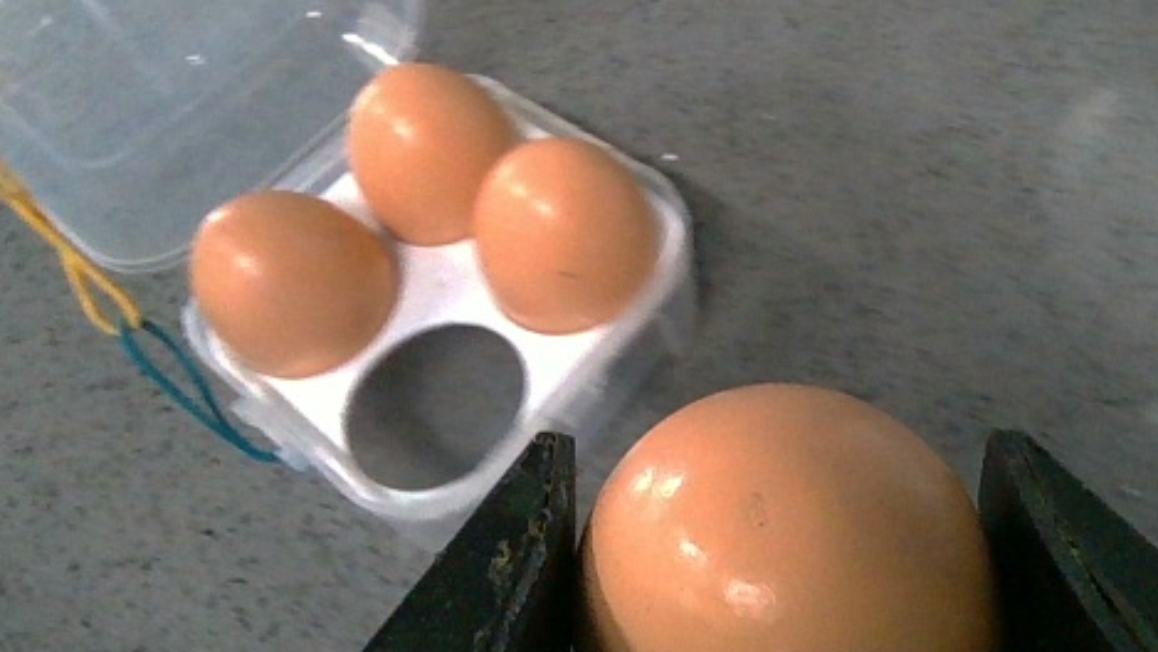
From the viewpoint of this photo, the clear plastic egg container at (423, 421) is 21.8 cm away.
